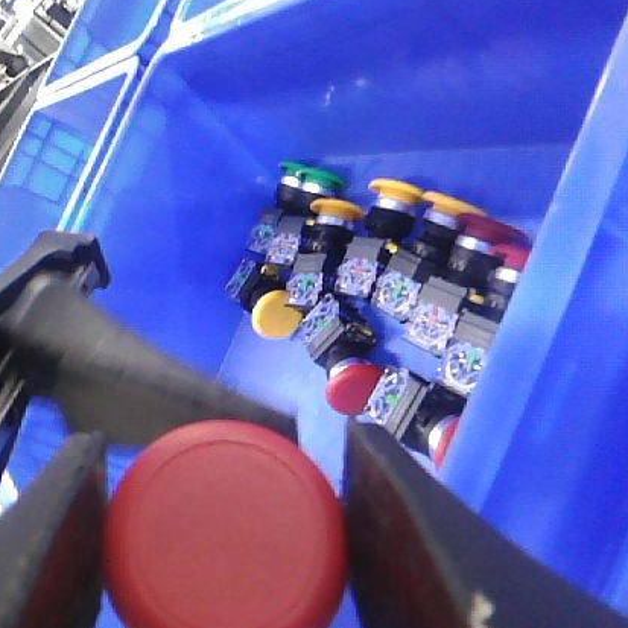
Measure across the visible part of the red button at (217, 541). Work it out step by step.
Physical size ~ 3.2 cm
Opposite edges: (105, 541), (344, 541)
Size in the image = 344 - 105 = 239 px
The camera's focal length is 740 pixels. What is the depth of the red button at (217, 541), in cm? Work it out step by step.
Depth = focal length * physical size / size in the image = 740 * 3.2 / 239 = 9.9 cm
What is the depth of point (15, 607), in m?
0.07
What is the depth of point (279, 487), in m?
0.10
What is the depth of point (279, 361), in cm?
53.7
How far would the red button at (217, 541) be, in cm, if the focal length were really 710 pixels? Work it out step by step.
Depth = focal length * physical size / size in the image = 710 * 3.2 / 239 = 9.5 cm
